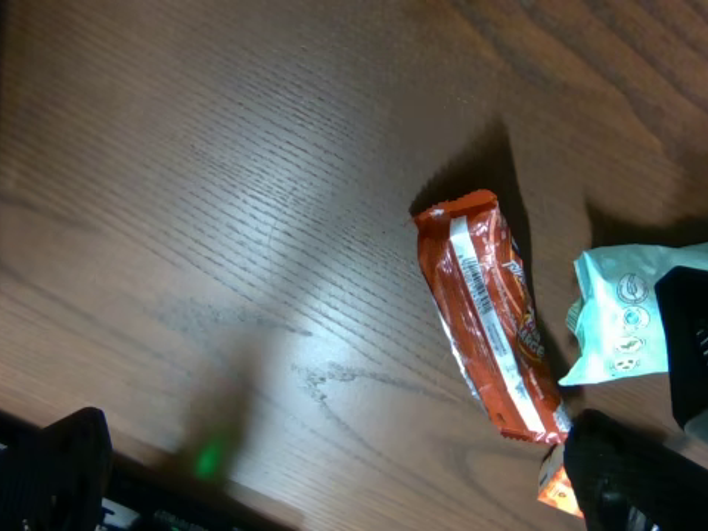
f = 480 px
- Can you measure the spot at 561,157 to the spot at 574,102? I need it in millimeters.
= 26
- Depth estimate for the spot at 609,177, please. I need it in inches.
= 9
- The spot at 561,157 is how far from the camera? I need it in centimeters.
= 24
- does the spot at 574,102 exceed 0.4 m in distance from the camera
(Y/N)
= N.
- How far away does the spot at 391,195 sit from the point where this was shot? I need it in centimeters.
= 26
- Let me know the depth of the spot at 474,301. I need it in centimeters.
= 25
